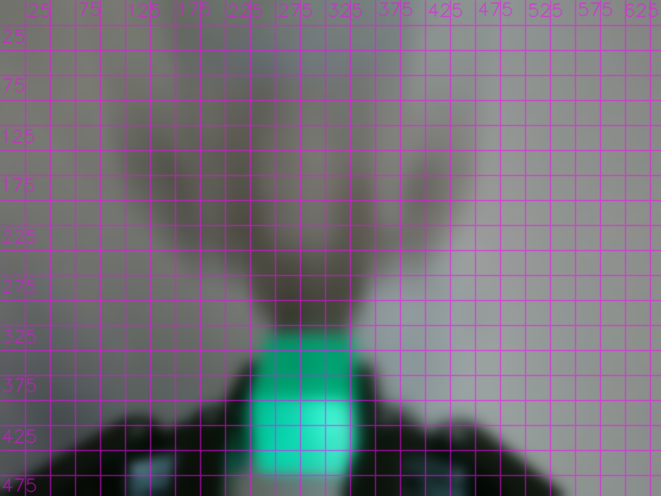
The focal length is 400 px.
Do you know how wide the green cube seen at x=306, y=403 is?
33 mm

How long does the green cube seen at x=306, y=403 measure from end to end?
46 mm

